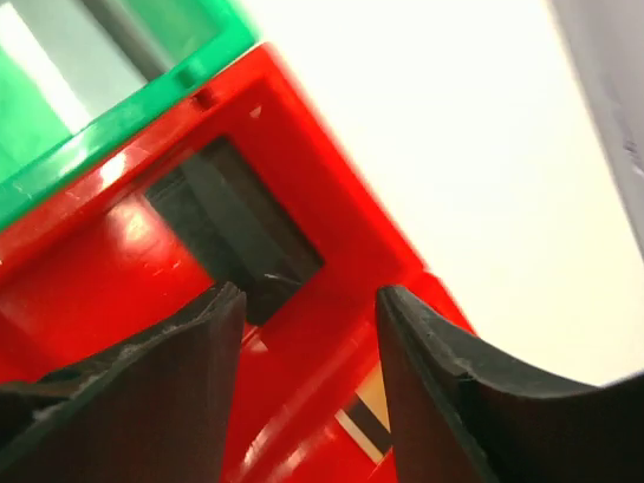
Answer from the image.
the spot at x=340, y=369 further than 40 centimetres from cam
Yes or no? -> No
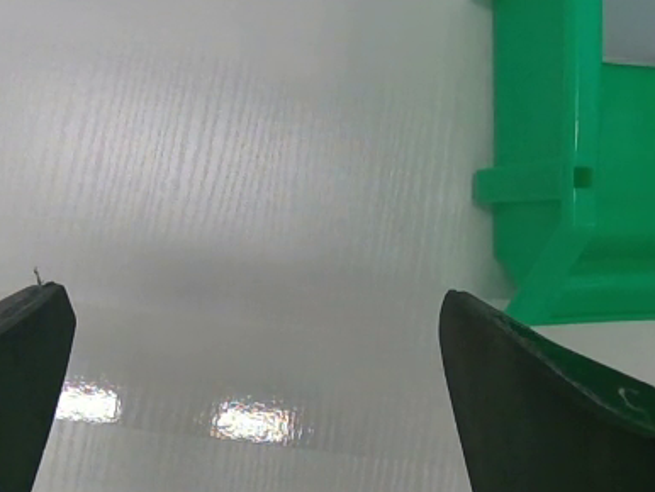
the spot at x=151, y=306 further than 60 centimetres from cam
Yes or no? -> No
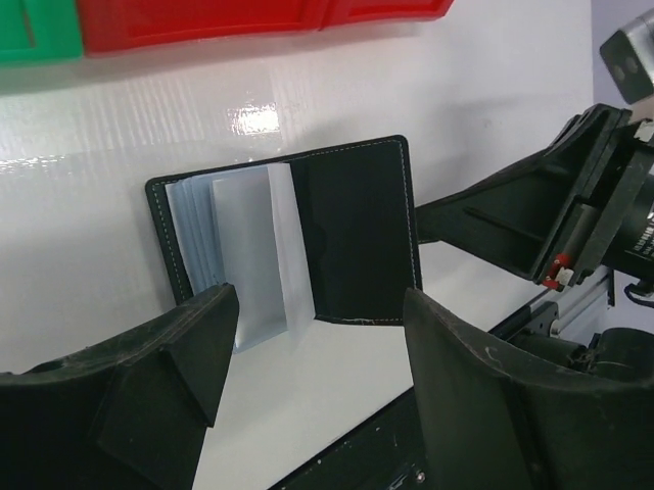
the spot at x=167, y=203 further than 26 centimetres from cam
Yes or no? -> No
